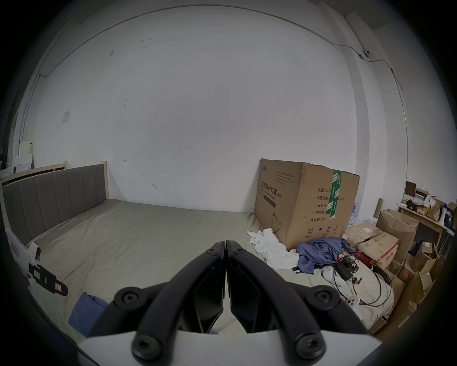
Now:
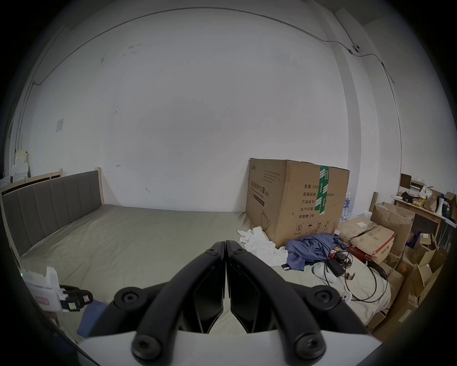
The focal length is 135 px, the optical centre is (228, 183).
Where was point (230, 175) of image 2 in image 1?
[240, 174]
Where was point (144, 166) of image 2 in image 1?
[152, 161]
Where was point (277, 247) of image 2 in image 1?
[288, 250]
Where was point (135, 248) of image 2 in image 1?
[141, 246]
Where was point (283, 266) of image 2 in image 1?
[293, 269]
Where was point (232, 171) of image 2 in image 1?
[242, 171]
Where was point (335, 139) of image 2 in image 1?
[344, 143]
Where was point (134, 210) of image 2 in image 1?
[140, 206]
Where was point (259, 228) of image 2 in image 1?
[269, 230]
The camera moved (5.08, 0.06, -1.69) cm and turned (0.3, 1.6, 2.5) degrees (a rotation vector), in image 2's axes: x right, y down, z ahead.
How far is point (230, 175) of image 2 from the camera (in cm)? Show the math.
Match in image 1: (240, 174)
Lens distortion: small
Corrected for the turn = (240, 174) rotated by (-0.3, -1.6, -2.5) degrees = (236, 174)
Shift in x = 236 - 230 = 6 px, too small to triangulate
Depth by eye ≈ 118.0 cm
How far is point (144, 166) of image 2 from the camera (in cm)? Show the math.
Match in image 1: (152, 161)
Lens distortion: too large to triangulate
Depth by eye ≈ 105.8 cm
